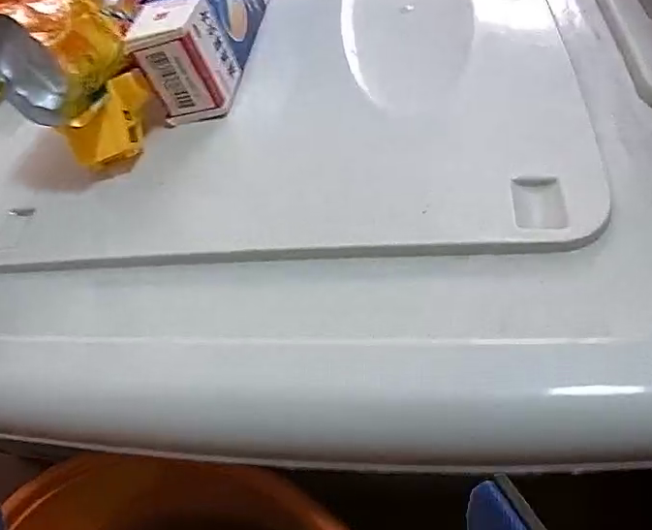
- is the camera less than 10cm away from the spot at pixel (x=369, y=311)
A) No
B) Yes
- A
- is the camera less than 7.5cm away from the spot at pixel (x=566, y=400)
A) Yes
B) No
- B
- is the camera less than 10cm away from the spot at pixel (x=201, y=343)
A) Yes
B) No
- B
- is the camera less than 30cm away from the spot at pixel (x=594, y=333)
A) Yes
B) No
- A
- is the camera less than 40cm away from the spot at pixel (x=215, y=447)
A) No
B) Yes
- B
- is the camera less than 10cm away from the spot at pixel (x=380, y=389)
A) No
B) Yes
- A
